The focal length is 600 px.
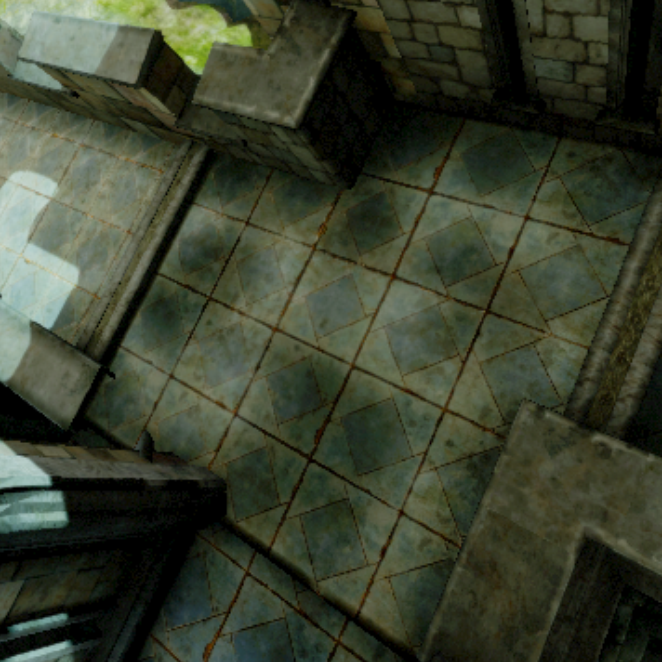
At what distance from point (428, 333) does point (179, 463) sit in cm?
294

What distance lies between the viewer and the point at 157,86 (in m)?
6.34

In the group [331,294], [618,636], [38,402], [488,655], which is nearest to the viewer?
[488,655]

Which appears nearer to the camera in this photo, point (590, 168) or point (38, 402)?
point (590, 168)

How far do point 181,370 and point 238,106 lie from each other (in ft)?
10.1

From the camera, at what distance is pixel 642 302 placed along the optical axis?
17.3 ft

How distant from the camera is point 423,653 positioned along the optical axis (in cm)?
481

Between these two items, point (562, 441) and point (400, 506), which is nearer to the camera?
point (562, 441)

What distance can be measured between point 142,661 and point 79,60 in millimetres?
6536

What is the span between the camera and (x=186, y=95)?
6761 millimetres

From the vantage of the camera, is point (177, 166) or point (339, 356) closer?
point (339, 356)

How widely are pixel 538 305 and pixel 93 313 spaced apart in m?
5.25

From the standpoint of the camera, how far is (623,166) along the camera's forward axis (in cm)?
557

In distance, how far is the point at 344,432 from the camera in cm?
602

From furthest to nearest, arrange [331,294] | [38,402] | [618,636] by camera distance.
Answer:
[38,402] > [331,294] > [618,636]

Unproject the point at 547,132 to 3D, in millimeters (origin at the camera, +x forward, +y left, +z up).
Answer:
(5899, -2156, 2006)

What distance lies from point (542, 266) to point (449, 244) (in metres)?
0.90

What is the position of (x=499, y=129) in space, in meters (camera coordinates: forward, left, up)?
(6.09, -1.74, 2.12)

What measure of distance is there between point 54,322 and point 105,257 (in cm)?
114

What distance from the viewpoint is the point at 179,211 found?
7.37 meters

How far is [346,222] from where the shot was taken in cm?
652

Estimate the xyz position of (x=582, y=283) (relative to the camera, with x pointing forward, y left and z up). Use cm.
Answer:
(550, -225, 46)

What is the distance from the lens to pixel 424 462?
5.69m
